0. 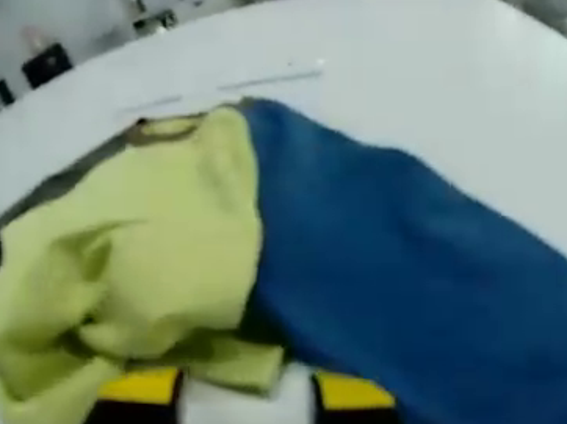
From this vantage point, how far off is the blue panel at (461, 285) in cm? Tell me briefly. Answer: Its depth is about 14 centimetres.
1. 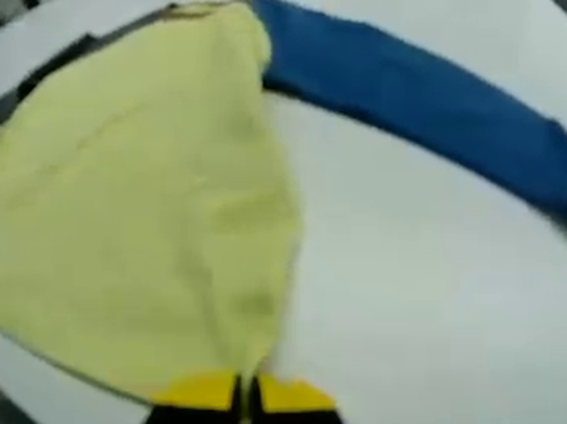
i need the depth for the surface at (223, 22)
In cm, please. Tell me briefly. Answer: That's 29 centimetres.
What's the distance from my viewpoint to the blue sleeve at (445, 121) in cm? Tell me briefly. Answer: Looks like 19 centimetres.
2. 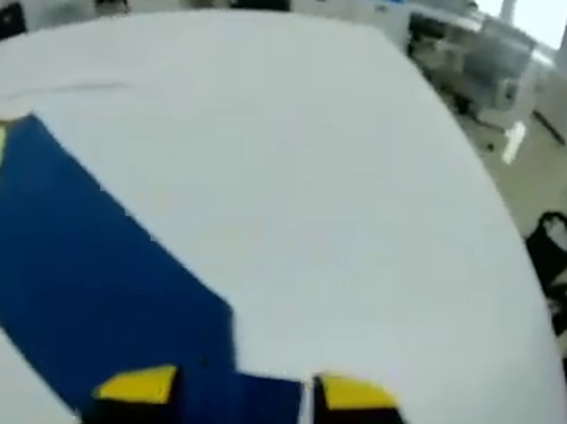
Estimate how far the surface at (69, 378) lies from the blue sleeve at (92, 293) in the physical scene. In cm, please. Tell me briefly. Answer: It comes to 6 centimetres.
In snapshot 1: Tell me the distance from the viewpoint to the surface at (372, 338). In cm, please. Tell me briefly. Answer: Approximately 13 centimetres.
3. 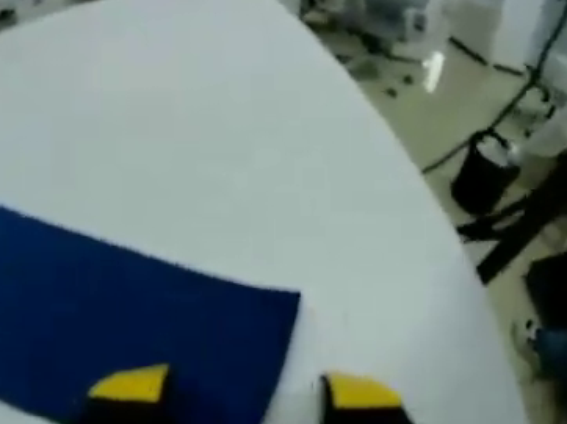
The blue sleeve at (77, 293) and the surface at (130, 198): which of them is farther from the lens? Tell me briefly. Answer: I'd go with the surface at (130, 198).
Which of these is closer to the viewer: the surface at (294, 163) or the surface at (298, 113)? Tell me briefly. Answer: The nearer one is the surface at (294, 163).
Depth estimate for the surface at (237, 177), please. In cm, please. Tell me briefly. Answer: Roughly 21 centimetres from the viewpoint.
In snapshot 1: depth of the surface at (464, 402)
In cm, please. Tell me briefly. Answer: 10 centimetres, roughly.
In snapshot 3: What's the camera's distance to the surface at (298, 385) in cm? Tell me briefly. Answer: Depth: 13 centimetres.
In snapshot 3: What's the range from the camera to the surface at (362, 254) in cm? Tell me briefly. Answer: About 17 centimetres.
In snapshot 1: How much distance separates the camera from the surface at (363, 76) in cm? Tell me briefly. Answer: 23 centimetres or so.
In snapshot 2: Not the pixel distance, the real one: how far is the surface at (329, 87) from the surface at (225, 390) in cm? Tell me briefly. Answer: Around 39 centimetres, point to point.
